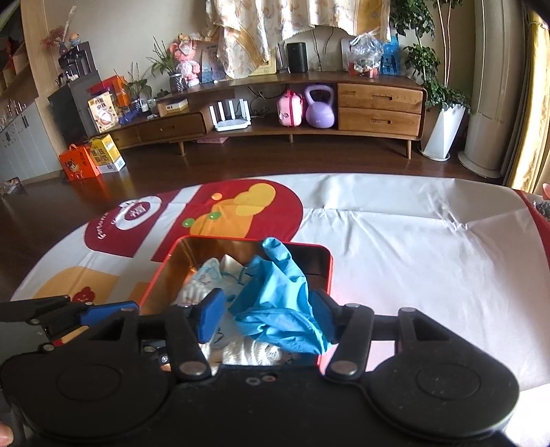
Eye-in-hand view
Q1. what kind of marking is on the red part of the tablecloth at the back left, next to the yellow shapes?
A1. white circle with lettering

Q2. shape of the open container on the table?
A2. rectangular

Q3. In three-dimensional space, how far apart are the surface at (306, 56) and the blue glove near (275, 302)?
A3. 66.6 in

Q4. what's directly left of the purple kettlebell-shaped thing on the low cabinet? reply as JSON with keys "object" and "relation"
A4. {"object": "pink bag-like item", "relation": "next to"}

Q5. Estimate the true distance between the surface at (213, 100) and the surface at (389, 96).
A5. 44.2 in

